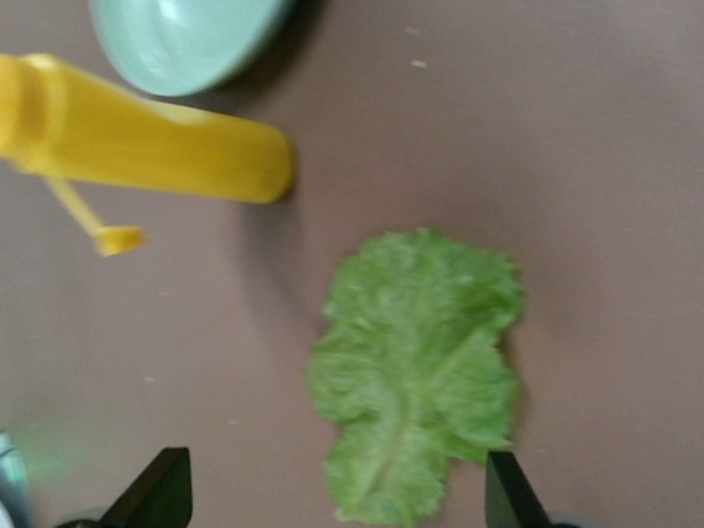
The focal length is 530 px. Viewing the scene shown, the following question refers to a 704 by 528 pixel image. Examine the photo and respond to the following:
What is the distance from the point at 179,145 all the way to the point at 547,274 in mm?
178

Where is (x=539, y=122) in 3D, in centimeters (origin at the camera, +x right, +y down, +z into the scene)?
(8.4, -6.3, 23.3)

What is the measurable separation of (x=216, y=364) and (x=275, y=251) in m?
0.092

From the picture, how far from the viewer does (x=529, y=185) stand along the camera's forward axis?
0.235m

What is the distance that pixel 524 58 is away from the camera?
0.236 m

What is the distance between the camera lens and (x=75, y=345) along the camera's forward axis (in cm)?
45.5

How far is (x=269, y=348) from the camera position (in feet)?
1.075

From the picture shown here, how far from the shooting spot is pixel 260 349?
0.332 m

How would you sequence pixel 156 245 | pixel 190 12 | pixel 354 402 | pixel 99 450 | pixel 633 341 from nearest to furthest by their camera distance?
1. pixel 633 341
2. pixel 354 402
3. pixel 190 12
4. pixel 156 245
5. pixel 99 450

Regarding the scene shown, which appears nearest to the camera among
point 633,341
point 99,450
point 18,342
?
point 633,341

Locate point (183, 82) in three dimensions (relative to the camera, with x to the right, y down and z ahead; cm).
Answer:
(-10.7, -11.5, 34.3)

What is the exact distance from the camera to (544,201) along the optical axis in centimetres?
23.2

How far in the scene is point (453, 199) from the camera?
0.256 metres

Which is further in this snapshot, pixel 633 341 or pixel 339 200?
pixel 339 200

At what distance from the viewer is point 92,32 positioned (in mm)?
432

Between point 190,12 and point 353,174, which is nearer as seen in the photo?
point 353,174

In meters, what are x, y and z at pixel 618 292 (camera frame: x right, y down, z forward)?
(0.111, 0.012, 0.215)

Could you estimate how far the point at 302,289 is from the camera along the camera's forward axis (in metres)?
0.312

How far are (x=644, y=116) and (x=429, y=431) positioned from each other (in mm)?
170

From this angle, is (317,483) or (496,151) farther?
(317,483)

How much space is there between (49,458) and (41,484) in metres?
0.033

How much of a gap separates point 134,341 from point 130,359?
15 millimetres

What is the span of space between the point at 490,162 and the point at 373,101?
7.4 cm
